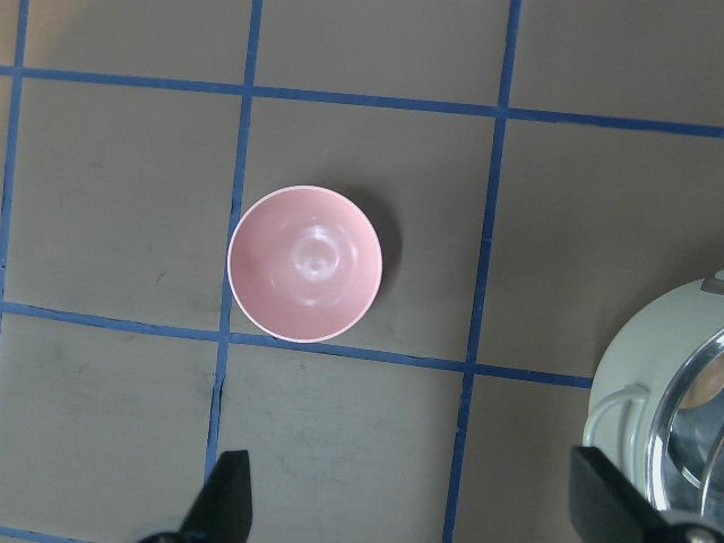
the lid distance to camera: 43.6 cm.
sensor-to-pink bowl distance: 49.3 cm.
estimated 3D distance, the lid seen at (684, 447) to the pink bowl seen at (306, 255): 36.7 cm.
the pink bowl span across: 13.3 cm.
